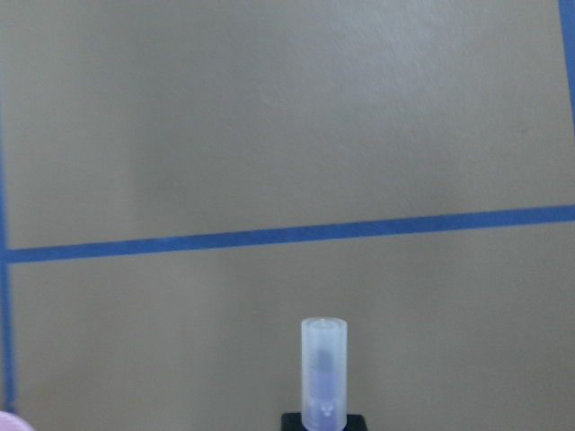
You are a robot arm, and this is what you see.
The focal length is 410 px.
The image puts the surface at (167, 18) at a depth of 291 millimeters.
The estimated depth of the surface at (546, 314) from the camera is 251 millimeters.
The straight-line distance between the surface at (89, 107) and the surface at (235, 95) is 107 millimeters.
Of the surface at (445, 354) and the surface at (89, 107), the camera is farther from the surface at (89, 107).
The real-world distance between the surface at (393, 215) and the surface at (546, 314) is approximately 109 millimeters.
